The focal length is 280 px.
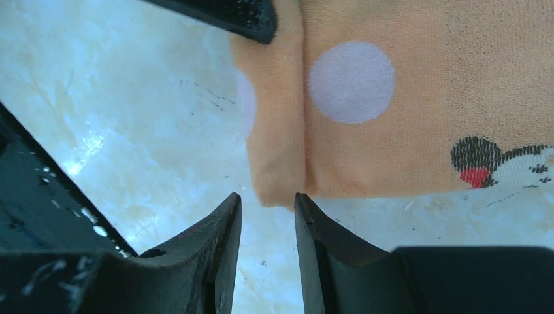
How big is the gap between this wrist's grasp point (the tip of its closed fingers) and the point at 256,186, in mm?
24

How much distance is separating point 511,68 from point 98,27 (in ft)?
0.79

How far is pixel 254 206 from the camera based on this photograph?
0.20 m

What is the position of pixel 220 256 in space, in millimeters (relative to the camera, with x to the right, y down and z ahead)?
(-18, 30, 87)

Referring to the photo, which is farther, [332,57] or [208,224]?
[332,57]

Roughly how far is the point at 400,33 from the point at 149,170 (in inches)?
7.19

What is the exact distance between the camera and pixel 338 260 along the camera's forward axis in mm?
61

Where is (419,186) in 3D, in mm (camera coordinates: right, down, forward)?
(80, 15, 158)

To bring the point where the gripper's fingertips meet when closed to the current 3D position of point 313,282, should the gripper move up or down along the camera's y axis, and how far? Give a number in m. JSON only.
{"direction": "down", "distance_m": 0.017}

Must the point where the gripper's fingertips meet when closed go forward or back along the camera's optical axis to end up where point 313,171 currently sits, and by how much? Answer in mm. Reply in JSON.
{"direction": "forward", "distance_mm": 20}

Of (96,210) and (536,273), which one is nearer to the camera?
(536,273)

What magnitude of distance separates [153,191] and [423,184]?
0.18 m

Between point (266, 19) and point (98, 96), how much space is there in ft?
0.46

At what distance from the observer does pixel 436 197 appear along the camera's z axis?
0.17m

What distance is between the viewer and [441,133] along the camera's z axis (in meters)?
0.15

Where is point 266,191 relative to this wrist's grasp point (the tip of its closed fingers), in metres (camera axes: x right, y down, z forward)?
(-0.002, -0.001, 0.020)

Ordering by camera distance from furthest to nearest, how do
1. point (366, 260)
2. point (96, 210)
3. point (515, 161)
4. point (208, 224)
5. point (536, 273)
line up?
1. point (96, 210)
2. point (515, 161)
3. point (208, 224)
4. point (366, 260)
5. point (536, 273)

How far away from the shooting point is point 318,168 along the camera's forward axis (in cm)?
16.8

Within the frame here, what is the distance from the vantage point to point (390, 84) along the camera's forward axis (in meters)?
0.15

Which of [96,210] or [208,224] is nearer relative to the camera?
[208,224]

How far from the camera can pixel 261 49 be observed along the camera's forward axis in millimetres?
149

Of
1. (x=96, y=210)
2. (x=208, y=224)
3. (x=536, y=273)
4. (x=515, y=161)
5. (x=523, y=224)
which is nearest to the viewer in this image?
(x=536, y=273)

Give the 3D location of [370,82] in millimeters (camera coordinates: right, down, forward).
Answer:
(50, -41, 150)

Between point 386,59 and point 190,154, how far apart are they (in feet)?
0.45

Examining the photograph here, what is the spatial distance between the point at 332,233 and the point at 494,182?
0.379ft

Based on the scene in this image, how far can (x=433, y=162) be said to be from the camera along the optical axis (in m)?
0.15

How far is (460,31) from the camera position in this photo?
0.13 meters
